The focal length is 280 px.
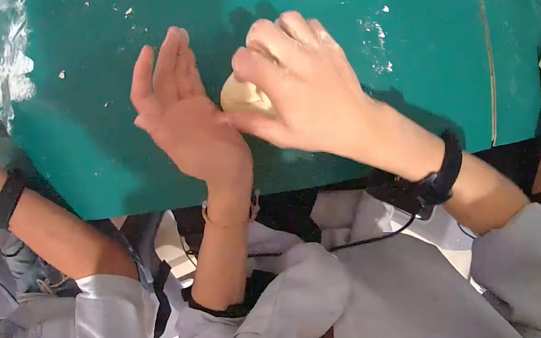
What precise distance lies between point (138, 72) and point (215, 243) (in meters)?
0.171

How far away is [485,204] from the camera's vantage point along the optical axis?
0.223 meters

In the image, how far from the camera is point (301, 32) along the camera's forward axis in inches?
8.17

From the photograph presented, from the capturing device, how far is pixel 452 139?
1.105ft

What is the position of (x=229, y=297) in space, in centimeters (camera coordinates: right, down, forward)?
(-4.5, 14.2, 28.9)

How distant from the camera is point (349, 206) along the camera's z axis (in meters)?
0.462

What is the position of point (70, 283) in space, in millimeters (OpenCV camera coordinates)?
(-258, 150, 277)

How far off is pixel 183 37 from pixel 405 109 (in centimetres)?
26.6

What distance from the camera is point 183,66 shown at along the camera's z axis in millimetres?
237

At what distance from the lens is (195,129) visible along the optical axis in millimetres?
215

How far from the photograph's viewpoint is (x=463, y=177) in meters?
0.217

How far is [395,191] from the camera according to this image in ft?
0.902

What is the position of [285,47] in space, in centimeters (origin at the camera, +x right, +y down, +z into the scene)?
(1.1, -9.1, 20.0)

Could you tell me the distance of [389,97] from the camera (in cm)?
31.4
